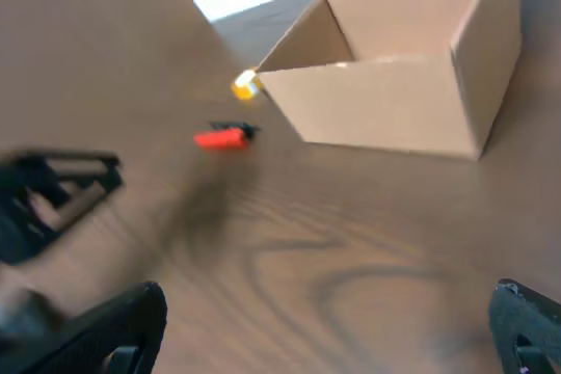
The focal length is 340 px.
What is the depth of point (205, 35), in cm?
90.8
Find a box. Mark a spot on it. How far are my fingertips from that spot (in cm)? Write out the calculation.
Where the fingertips would meet: pixel (322, 309), depth ≈ 9.5 cm
Box: pixel (384, 71), depth ≈ 23.1 cm
Forward = object depth - fingertip depth = 23.1 - 9.5 = 13.6 cm
Right of the fingertips ≈ 4.3 cm
Down from the fingertips ≈ -11.3 cm
Straight-line distance = sqrt(forward^2 + right^2 + down^2) = sqrt(13.6^2 + 4.3^2 + (-11.3)^2) = 18.2 cm
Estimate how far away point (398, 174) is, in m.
0.29
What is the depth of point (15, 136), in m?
0.76
